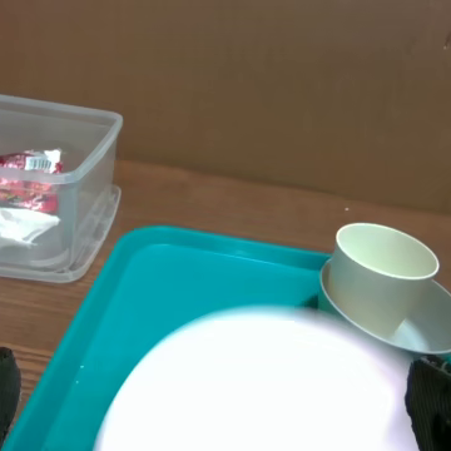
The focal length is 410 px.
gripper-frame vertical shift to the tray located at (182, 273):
14.0 cm down
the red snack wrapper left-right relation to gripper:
left
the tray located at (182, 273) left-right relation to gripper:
left
